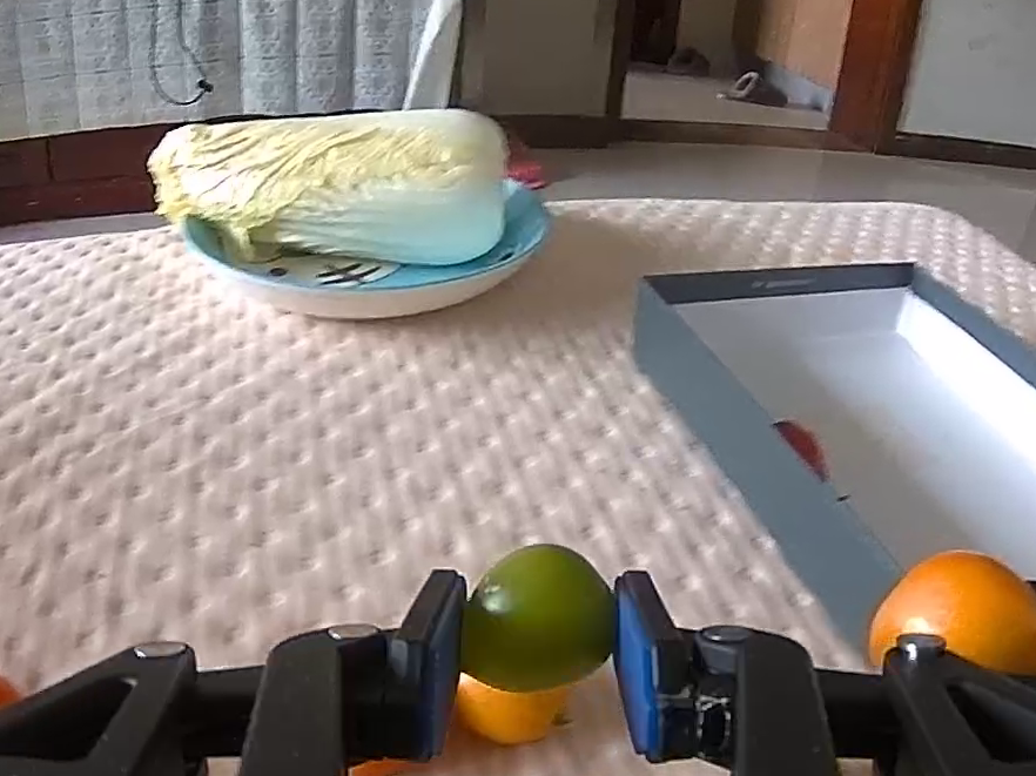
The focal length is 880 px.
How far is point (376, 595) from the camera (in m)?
0.28
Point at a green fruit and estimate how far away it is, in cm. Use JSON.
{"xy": [539, 618], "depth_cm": 14.2}
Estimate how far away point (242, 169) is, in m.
0.43
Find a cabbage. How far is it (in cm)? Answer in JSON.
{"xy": [409, 189], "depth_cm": 43.4}
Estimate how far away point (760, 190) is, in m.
2.22
